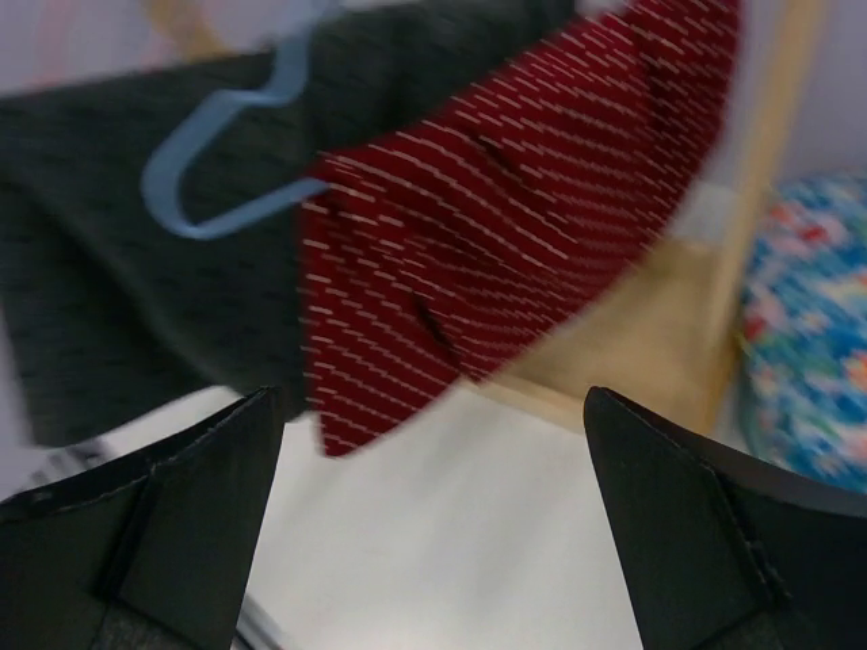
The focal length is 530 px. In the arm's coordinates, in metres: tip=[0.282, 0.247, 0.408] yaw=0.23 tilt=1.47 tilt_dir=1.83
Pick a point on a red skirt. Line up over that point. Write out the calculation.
Red skirt: pixel (515, 203)
Spot straight below the gripper: (567, 594)
Offset right in the picture ≈ 0.023 m (measured parallel to the ground, though from here the point appears left of the landing spot)
Offset up in the picture ≈ 0.163 m
Picture right, in the arm's axes = (cos(yaw), sin(yaw)) = (cos(0.23), sin(0.23)) = (0.974, 0.228)
Picture up, in the arm's axes = (-sin(yaw), cos(yaw)) = (-0.228, 0.974)
Move = offset right × picture right + offset up × picture up = 0.023 × (0.974, 0.228) + 0.163 × (-0.228, 0.974) = (-0.015, 0.164) m
Target = tip + move = (0.282, 0.247) + (-0.015, 0.164) = (0.267, 0.411) m
Distance to move = √((-0.015)² + 0.164²) = 0.165 m
Lined up before moving (within 0.02 m)? 0.165 ≥ 0.02, so no
